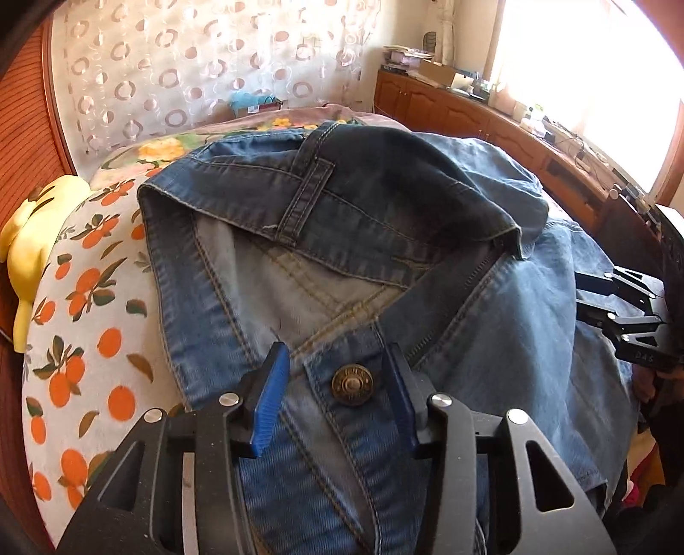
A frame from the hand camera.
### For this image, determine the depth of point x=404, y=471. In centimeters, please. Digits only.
9.2

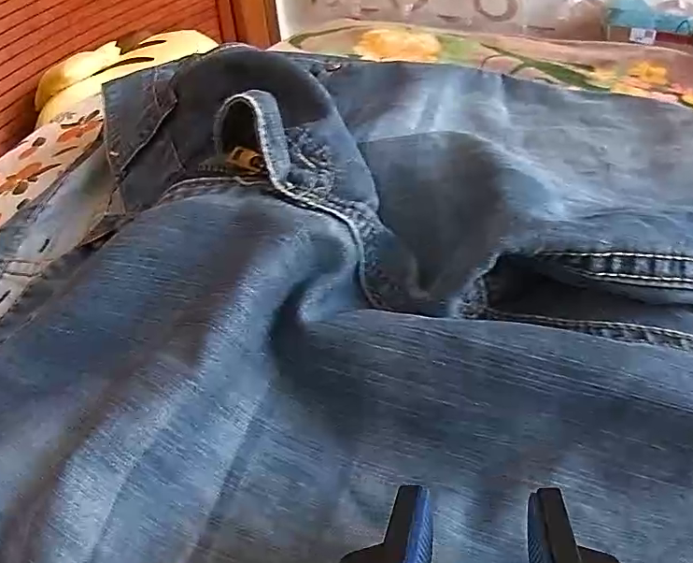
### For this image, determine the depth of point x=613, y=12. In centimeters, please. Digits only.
154.9

